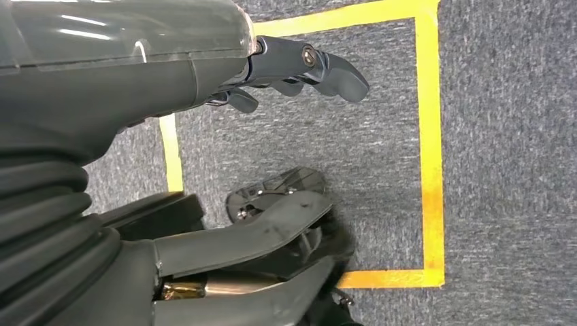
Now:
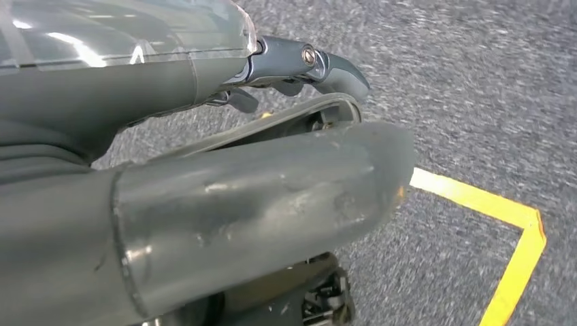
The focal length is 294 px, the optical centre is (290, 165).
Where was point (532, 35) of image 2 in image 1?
out of view
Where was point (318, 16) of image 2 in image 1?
out of view
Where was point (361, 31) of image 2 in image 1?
out of view
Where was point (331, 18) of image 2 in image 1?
out of view
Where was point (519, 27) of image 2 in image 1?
out of view
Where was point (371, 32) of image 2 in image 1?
out of view
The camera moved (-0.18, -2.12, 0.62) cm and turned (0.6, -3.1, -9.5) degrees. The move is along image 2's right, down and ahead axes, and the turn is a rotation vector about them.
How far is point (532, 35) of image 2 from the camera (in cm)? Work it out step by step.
In image 1: out of view, so can't triangulate
Depth ≈ 19.7 cm
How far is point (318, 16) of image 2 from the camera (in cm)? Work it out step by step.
In image 1: out of view, so can't triangulate
Depth ≈ 23.5 cm
